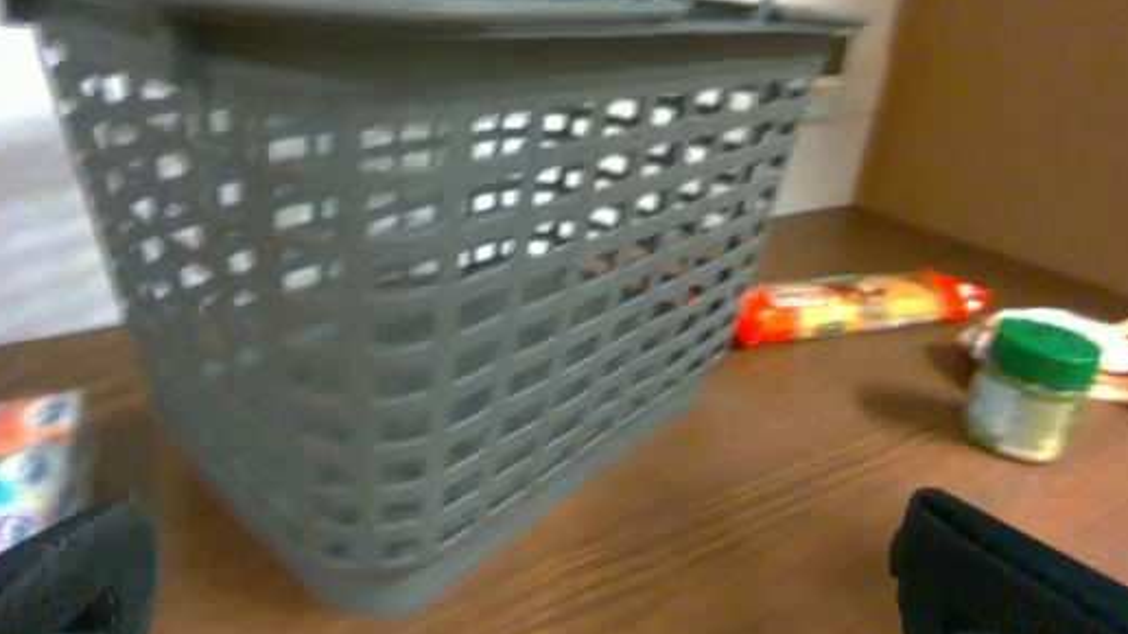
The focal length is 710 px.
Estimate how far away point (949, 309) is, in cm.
69.9
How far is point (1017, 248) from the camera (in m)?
0.921
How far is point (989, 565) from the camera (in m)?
0.075
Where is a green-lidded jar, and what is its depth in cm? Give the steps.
Pixel: (1032, 381)
Endpoints: (1007, 453), (1052, 326)
Span in pixels = sqrt((1052 - 1007)^2 + (453 - 326)^2) = 135 px
True span: about 9.6 cm
Depth = focal length * true span / span in pixels = 710 * 9.6 / 135 = 50.5 cm
